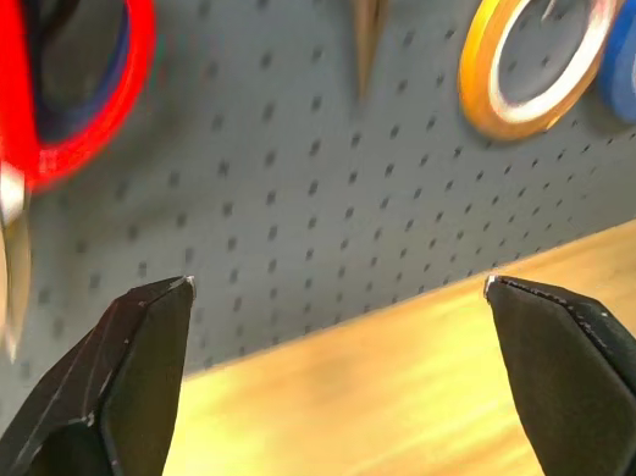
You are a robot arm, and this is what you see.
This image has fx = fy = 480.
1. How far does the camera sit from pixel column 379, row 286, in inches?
The depth is 13.1 inches.
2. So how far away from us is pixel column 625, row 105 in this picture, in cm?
That's 30.7 centimetres.
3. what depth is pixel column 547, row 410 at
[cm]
Estimated at 8.4 centimetres.
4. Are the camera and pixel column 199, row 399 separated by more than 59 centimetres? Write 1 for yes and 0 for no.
0
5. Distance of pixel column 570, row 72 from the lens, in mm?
Roughly 274 millimetres.
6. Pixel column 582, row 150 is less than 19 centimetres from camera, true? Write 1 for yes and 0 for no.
0
